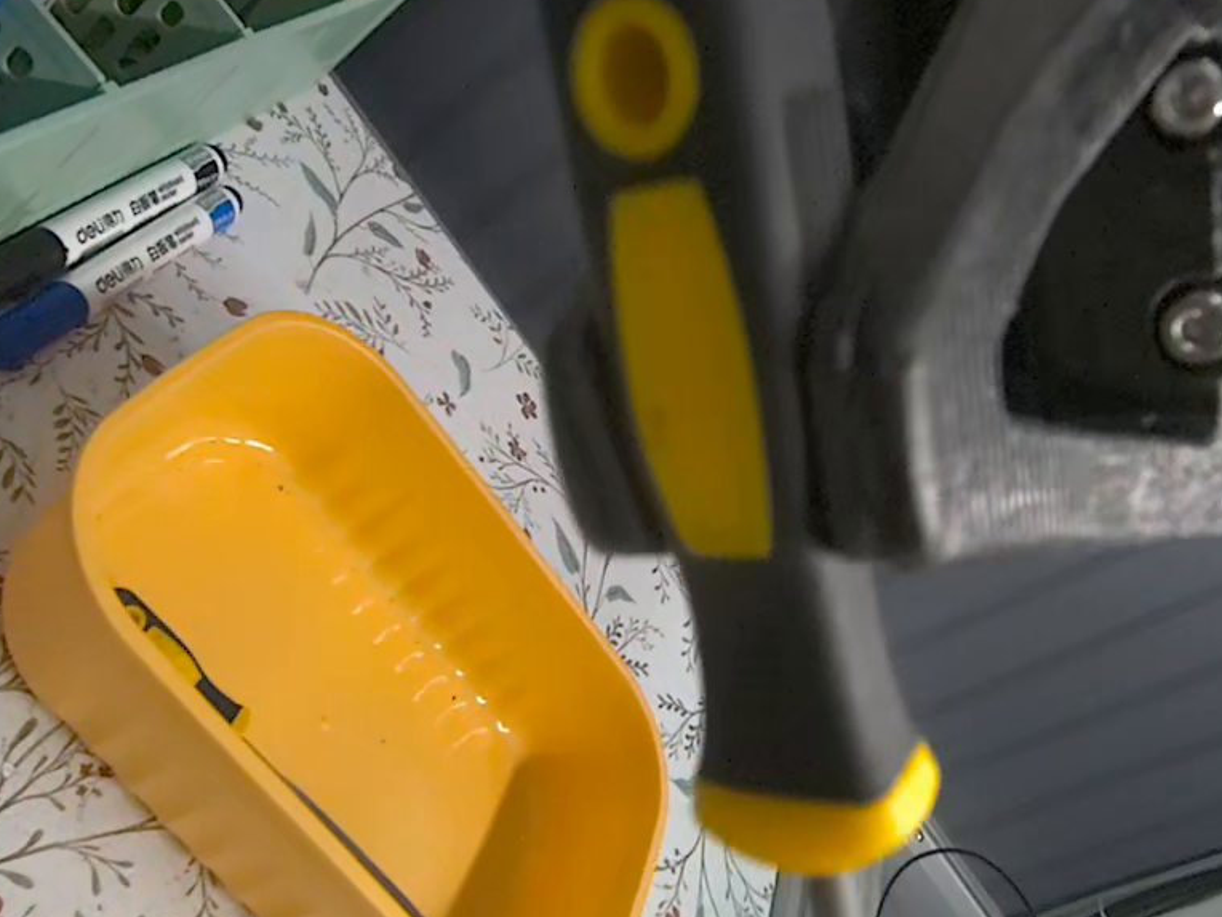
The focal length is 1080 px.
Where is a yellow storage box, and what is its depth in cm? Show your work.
Position in the image: (427, 799)
Endpoints: (206, 864), (530, 545)
Apparent size = √((530 − 206)² + (864 − 545)²) = 455 px
Real size ≈ 16.2 cm
Distance = focal length × real size ÷ apparent size = 1080 × 16.2 ÷ 455 = 38.5 cm
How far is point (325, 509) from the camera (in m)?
0.44
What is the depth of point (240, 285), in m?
0.46
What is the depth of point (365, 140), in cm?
57.8
